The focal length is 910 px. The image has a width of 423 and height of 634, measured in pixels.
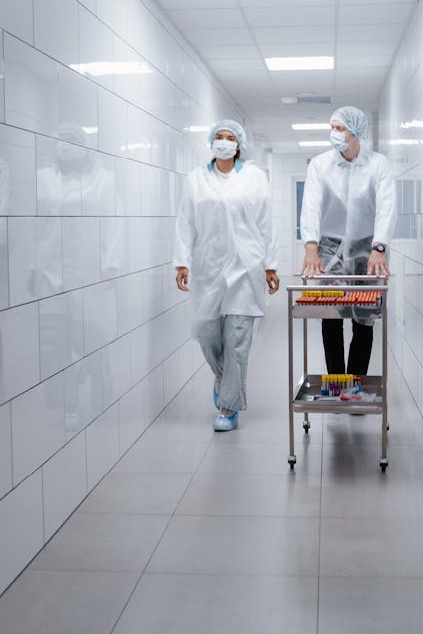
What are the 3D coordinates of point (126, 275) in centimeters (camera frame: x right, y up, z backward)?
(-37, 18, -394)

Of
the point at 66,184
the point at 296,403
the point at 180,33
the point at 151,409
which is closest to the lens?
the point at 66,184

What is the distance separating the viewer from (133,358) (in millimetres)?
4051

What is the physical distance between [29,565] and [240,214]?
2.21 metres

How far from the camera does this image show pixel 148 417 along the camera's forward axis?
439cm

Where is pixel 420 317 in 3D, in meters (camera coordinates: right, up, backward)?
(1.09, 0.00, -4.72)

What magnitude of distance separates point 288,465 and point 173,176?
7.07 feet

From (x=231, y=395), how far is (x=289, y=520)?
1305 millimetres

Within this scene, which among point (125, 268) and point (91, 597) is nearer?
point (91, 597)

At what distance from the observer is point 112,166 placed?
3.69 metres

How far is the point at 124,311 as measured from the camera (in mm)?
3898

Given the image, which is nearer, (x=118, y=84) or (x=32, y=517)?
(x=32, y=517)

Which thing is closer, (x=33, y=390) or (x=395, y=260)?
(x=33, y=390)

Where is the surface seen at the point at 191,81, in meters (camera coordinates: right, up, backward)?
(-0.14, 1.56, -5.95)

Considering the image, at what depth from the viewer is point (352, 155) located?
4159 mm

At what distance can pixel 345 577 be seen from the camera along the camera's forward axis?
8.36 feet

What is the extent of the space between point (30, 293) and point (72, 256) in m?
0.44

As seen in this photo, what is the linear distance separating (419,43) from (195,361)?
2.51 meters

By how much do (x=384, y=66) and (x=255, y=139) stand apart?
5482mm

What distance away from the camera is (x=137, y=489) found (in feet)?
11.1

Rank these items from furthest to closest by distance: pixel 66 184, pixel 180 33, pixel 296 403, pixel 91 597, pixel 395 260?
1. pixel 395 260
2. pixel 180 33
3. pixel 296 403
4. pixel 66 184
5. pixel 91 597

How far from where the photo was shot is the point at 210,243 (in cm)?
443

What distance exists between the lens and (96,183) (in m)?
3.42
